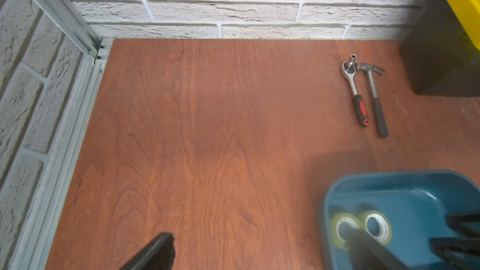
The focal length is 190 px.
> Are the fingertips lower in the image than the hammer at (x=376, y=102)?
Yes.
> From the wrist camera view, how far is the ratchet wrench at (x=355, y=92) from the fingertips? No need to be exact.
About 38 cm straight-line.
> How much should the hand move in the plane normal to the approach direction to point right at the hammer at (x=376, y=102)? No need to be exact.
Move the gripper 23 cm to the right and 4 cm down.
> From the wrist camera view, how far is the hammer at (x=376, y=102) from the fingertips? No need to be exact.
About 39 cm straight-line.
